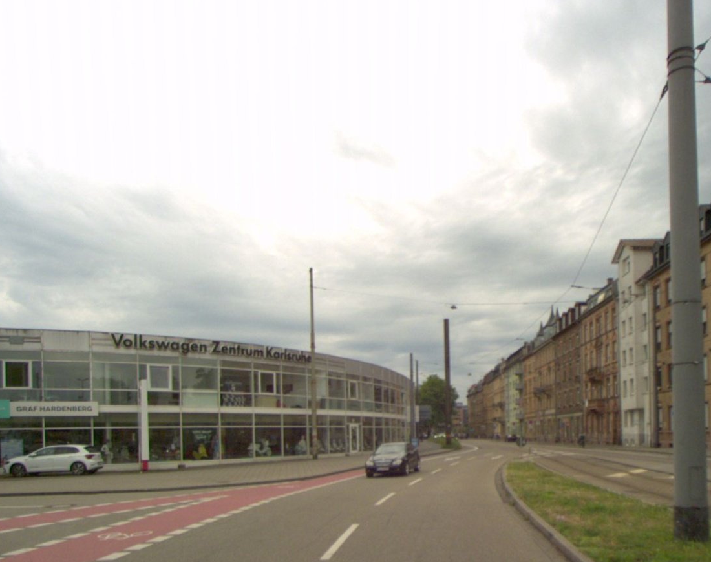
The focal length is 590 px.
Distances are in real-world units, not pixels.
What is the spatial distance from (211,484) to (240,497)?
6899 mm

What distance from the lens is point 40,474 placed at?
89.7ft

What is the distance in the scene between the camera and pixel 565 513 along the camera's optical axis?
9.82 metres

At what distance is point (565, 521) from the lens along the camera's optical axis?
8995 mm

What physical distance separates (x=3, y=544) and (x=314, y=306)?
29686 millimetres

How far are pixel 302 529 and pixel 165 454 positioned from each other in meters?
25.4

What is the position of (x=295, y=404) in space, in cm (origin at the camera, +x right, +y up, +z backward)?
(-415, -851, -4072)

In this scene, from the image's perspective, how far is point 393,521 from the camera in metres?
10.6

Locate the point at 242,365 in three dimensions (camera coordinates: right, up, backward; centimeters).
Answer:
(-697, -532, -3746)

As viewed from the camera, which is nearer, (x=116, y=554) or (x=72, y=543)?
(x=116, y=554)

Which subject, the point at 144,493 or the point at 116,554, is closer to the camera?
the point at 116,554

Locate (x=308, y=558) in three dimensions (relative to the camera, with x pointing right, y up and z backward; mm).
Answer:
(-676, -3787, -7638)

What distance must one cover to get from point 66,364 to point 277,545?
30570mm

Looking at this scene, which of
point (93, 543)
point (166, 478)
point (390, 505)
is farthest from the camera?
point (166, 478)

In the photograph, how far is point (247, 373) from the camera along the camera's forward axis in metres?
40.9

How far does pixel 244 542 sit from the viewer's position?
9.22 metres

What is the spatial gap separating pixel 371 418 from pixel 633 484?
3429 centimetres

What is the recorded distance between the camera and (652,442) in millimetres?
45637

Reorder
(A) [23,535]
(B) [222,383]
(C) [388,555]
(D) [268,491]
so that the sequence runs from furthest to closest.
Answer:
1. (B) [222,383]
2. (D) [268,491]
3. (A) [23,535]
4. (C) [388,555]

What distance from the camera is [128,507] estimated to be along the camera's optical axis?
15.4 m

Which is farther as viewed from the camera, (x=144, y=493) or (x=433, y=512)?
(x=144, y=493)

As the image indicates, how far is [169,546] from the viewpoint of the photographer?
937 centimetres

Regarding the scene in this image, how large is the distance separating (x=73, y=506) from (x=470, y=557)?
43.6ft
